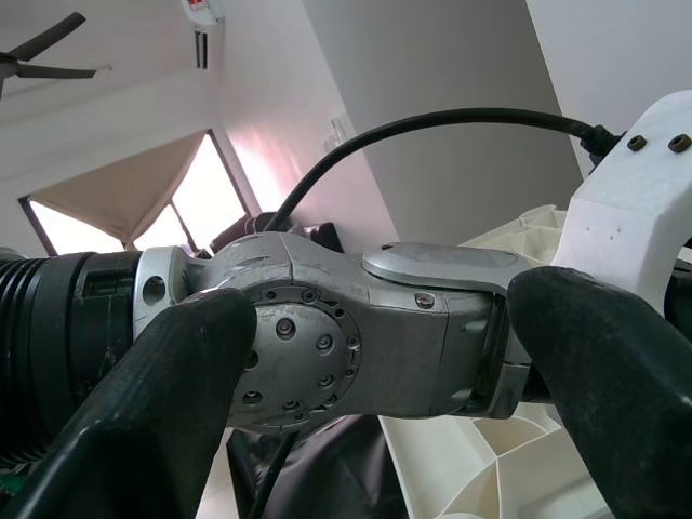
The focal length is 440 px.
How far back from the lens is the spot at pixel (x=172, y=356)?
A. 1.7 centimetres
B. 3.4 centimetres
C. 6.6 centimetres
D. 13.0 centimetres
C
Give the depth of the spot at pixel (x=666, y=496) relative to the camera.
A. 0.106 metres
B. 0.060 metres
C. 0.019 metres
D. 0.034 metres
B
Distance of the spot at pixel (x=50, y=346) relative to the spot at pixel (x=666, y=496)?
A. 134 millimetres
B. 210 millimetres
A
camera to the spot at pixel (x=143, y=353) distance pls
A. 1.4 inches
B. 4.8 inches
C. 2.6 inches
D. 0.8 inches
C
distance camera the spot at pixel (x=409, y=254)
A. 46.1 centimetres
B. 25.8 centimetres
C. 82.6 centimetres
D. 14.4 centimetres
D
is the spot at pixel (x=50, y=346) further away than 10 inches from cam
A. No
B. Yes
A
